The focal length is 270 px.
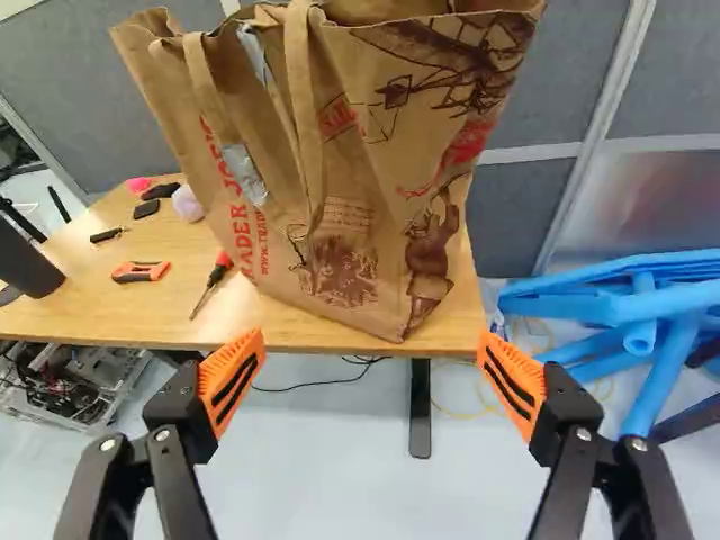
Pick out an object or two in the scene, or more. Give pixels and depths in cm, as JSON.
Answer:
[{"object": "bag", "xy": [338, 179], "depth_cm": 26.1}]

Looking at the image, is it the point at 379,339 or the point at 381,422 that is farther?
the point at 381,422

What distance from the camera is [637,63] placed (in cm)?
62.1

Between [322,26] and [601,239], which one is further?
[601,239]

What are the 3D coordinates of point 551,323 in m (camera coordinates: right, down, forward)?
(0.715, 0.170, 1.052)

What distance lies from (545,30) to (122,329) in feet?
3.454

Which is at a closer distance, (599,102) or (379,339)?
(379,339)

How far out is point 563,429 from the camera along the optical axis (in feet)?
0.358

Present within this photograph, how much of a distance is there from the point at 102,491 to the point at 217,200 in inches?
12.67

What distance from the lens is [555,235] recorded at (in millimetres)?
921

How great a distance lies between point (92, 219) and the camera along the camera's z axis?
0.717 metres

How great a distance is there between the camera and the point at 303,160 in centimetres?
22.2

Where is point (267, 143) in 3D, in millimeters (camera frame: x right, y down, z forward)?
(-103, -136, 265)

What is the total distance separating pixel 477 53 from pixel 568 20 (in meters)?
0.780

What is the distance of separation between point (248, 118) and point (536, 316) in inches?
37.03

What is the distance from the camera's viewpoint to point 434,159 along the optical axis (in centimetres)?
19.2

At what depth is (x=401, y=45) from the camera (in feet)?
0.448

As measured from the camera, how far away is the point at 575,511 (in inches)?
3.14
